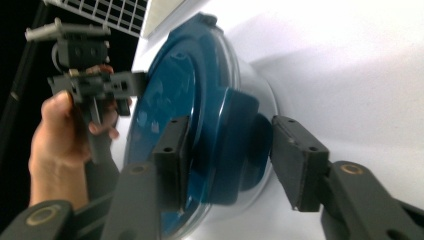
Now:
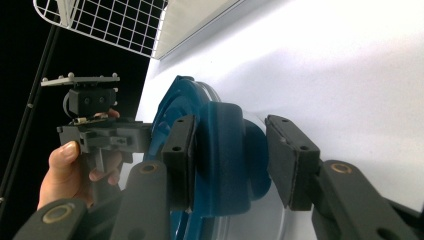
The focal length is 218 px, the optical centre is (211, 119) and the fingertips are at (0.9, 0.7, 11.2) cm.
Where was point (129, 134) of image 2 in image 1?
[123, 78]
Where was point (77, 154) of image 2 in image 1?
[70, 106]
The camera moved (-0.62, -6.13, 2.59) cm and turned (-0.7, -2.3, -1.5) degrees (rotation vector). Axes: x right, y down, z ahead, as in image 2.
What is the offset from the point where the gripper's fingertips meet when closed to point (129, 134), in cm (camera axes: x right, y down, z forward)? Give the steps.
In image 1: (123, 78)
Lens distortion: small
Corrected for the turn = (123, 78) rotated by (0.7, 2.3, 1.5) degrees = (134, 74)
Disparity in y = 74 - 134 = -60 px
Pixels from centre = 74 - 119 = -45 px
Depth = (focal length × move down - pixels from centre × move ahead) / disparity = (218 × (-6.13) - (-45) × 2.59) / (-60) = (-1336.34 - (-116.55)) / (-60) = -1219.79 / (-60) = 20.3 cm
Right of the camera = (x - centre x) × depth / focal length = (129 - 211) × 20.3 / 218 = -7.6 cm
Down from the camera = (y - centre y) × depth / focal length = (134 - 119) × 20.3 / 218 = 1.4 cm
From the fingertips = (right, down, depth) - fingertips = (-7.6, 1.4, 20.3) - (0.9, 0.7, 11.2) = (-8.5, 0.7, 9.1) cm
Between the fingers? no
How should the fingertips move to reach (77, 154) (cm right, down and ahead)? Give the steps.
In image 1: (70, 106)
Lens distortion: small
Corrected for the turn = (70, 106) rotated by (0.7, 2.3, 1.5) degrees = (82, 100)
Disparity in y = 100 - 154 = -54 px
Pixels from centre = 100 - 119 = -19 px
Depth = (focal length × move down - pixels from centre × move ahead) / disparity = (218 × (-6.13) - (-19) × 2.59) / (-54) = (-1336.34 - (-49.21)) / (-54) = -1287.13 / (-54) = 23.8 cm
Right of the camera = (x - centre x) × depth / focal length = (77 - 211) × 23.8 / 218 = -14.6 cm
Down from the camera = (y - centre y) × depth / focal length = (154 - 119) × 23.8 / 218 = 3.8 cm
From the fingertips = (right, down, depth) - fingertips = (-14.6, 3.8, 23.8) - (0.9, 0.7, 11.2) = (-15.5, 3.1, 12.6) cm
Between the fingers? no
